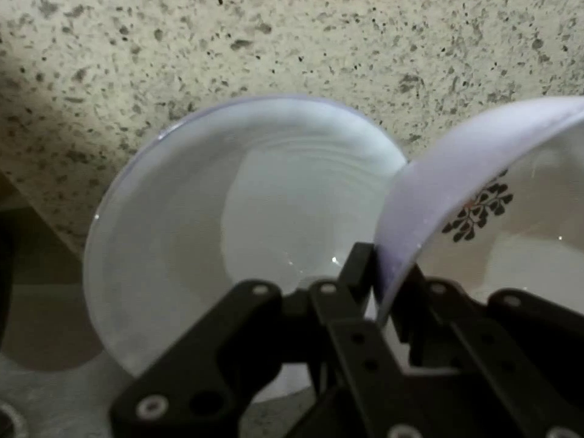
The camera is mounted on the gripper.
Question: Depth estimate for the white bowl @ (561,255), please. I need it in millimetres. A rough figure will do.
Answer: Depth: 193 mm.

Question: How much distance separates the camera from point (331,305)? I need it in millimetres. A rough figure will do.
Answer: The camera is 119 mm from point (331,305).

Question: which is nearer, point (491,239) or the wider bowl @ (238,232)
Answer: Point (491,239) is nearer the lens.

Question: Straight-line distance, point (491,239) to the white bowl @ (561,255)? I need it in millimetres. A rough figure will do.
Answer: Roughly 30 mm.

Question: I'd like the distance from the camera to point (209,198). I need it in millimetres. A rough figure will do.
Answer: The depth is 241 mm.

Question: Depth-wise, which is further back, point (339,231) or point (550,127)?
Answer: Point (339,231) is farther.

